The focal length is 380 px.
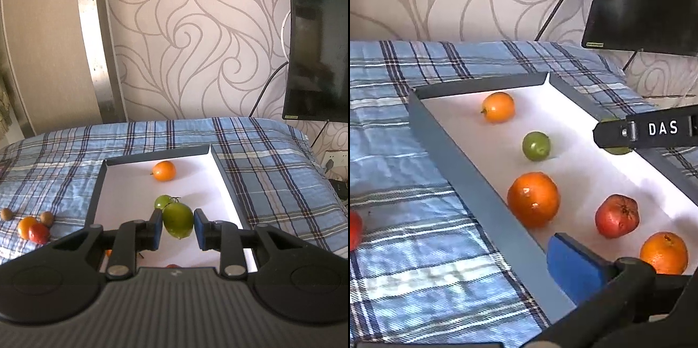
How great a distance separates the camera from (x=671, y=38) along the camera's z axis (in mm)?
820

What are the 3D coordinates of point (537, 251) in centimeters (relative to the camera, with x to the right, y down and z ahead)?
(0.9, 4.5, 22.5)

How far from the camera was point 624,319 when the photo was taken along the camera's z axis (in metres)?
0.084

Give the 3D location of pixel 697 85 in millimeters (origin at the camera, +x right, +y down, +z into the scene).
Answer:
(583, -270, 1152)

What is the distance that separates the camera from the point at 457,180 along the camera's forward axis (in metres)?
0.292

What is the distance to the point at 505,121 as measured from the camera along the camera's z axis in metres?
0.397

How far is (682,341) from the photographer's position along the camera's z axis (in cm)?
6.4

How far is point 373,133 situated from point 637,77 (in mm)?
804

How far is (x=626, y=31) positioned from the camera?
2.396 ft

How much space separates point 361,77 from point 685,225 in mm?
375

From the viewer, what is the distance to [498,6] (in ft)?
2.141

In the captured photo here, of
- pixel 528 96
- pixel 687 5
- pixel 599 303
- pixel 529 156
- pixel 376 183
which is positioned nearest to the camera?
pixel 599 303

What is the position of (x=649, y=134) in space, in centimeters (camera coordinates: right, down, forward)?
(7.0, -2.0, 20.4)

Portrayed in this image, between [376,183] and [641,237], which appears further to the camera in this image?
[641,237]

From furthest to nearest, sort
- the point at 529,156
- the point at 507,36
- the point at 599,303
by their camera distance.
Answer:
the point at 507,36 → the point at 529,156 → the point at 599,303

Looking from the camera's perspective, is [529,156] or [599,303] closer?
[599,303]

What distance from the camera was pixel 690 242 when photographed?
32.2 centimetres

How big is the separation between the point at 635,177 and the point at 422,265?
0.725ft

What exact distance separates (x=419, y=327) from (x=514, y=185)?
0.121 m

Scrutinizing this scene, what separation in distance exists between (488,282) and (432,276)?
3.7 centimetres

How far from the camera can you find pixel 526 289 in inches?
9.83

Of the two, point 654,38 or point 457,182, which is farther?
point 654,38

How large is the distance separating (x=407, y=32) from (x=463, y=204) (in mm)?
430
